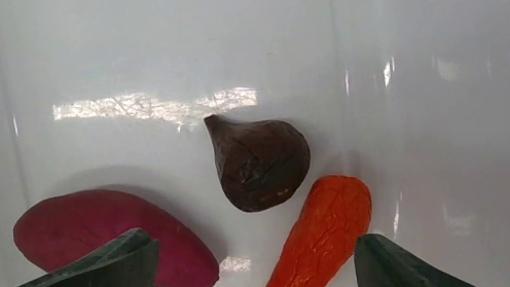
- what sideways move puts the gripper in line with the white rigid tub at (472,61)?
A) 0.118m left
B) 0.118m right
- B
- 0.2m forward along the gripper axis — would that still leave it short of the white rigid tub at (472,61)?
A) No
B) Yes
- A
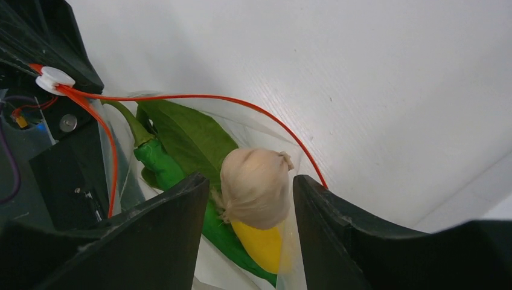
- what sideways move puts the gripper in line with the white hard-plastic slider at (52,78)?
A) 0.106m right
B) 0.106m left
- B
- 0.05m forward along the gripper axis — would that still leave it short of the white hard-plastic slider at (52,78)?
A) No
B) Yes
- A
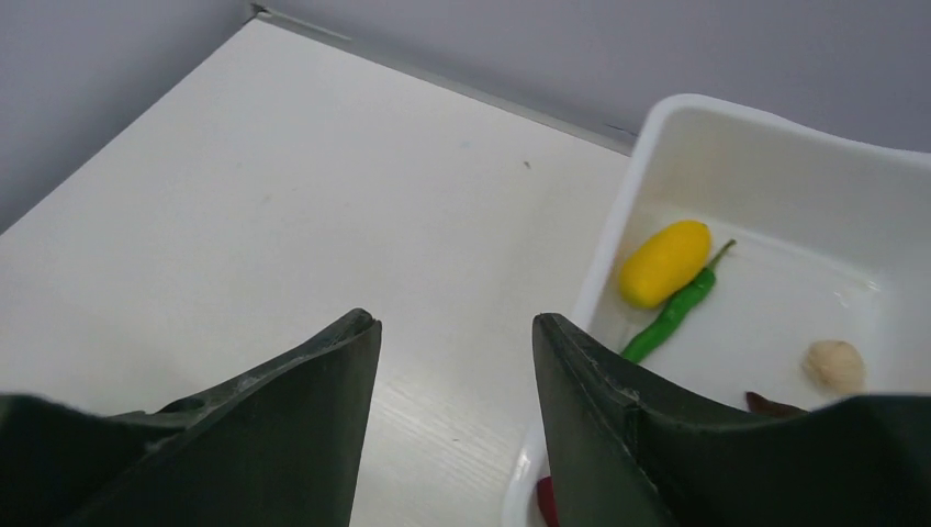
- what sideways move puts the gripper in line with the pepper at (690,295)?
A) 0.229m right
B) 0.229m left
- A
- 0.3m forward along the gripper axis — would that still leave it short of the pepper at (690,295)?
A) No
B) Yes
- A
